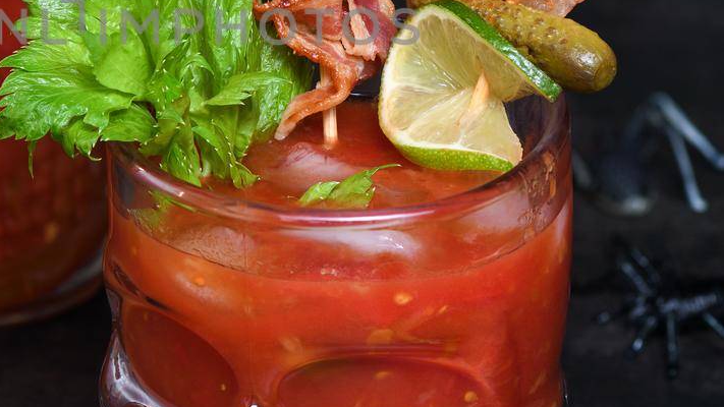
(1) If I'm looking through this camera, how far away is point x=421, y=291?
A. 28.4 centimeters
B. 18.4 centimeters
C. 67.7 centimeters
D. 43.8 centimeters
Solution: C
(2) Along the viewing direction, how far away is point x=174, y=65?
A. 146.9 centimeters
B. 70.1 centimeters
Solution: B
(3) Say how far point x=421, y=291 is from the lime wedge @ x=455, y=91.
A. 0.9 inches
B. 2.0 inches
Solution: B
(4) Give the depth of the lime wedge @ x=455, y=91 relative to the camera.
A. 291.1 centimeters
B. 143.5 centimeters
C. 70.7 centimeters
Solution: C
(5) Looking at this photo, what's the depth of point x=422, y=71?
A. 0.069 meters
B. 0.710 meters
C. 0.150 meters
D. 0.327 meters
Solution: B
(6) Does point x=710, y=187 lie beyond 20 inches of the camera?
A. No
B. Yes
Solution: B
